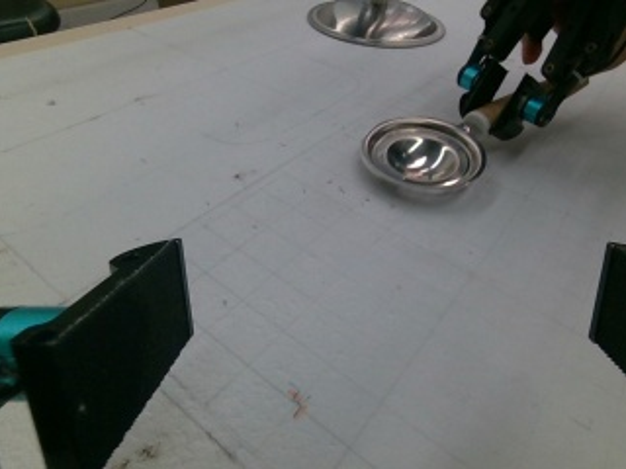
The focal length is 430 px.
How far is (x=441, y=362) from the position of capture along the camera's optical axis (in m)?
0.162

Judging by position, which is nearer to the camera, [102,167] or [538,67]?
[102,167]

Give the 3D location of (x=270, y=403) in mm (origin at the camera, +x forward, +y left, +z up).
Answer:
(150, 14, -59)

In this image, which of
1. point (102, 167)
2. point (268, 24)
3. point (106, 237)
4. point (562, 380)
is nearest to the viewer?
point (562, 380)

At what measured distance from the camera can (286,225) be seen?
0.218 m

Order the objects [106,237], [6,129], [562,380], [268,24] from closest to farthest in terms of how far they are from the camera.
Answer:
[562,380] < [106,237] < [6,129] < [268,24]

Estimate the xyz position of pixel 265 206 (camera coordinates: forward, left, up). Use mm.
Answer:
(228, 25, 15)

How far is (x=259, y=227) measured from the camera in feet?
0.707

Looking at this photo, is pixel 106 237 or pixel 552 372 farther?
pixel 106 237

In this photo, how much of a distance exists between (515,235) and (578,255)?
0.032 m

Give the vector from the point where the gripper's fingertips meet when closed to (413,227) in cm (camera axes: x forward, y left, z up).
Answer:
(10.7, -3.4, 1.1)

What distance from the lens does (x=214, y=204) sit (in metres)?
0.228

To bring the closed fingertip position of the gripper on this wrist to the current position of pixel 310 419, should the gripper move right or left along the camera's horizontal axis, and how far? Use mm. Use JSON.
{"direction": "left", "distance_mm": 20}

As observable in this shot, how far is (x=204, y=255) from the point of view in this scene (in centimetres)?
20.1

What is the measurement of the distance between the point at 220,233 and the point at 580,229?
0.633ft

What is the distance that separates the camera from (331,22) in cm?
43.6

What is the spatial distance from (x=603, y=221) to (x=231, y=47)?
1.072ft

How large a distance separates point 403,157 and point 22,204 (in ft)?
0.674

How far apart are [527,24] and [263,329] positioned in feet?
0.799

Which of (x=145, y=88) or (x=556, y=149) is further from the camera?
(x=145, y=88)

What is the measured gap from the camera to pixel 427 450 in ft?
0.456

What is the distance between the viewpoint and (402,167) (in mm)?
250

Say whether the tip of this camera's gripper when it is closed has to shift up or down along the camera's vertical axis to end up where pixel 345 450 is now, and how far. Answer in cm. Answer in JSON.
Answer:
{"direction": "down", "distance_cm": 6.4}

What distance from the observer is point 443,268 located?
19.9 centimetres

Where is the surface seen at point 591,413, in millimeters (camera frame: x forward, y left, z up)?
(148, -103, -66)

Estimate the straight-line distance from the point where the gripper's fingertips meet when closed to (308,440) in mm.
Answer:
70

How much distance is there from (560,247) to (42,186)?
10.78 inches
